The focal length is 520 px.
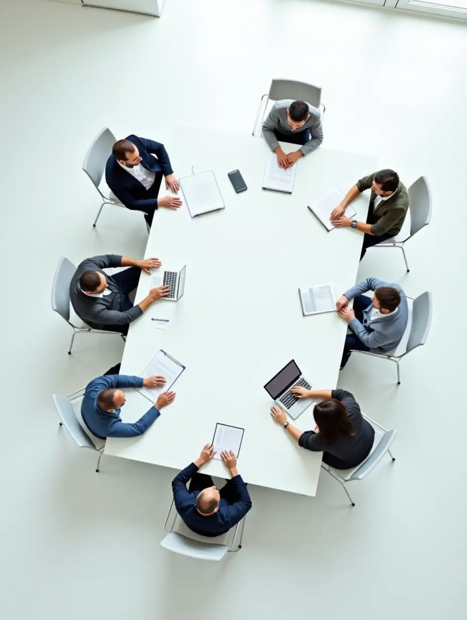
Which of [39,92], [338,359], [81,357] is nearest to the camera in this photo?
[338,359]

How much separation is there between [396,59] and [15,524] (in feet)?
15.3

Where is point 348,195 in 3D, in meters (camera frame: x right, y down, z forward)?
(0.73, -0.73, 3.27)

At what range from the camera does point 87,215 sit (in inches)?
159

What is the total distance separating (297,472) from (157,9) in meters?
3.98

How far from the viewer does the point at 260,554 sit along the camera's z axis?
3322 mm

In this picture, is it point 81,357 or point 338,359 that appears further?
point 81,357

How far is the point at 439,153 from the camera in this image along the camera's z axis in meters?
4.20

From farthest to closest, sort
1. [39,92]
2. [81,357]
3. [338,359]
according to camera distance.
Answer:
[39,92], [81,357], [338,359]

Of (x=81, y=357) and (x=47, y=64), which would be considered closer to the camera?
(x=81, y=357)

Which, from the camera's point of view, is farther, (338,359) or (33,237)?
(33,237)

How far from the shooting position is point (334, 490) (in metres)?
3.44

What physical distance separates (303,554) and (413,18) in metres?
4.44

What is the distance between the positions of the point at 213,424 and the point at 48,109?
3.08 metres

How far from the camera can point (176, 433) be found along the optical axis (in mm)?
2920

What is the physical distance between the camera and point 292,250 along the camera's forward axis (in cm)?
321

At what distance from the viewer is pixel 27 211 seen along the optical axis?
13.2 ft

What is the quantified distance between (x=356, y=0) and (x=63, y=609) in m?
5.22

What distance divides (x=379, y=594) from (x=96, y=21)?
5004 mm

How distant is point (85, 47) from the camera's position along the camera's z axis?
176 inches

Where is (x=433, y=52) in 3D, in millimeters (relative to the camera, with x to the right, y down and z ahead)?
(1732, -2229, 4461)

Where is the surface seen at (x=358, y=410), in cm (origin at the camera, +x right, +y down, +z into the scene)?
(69, 56, 285)

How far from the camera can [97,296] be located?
3102 mm
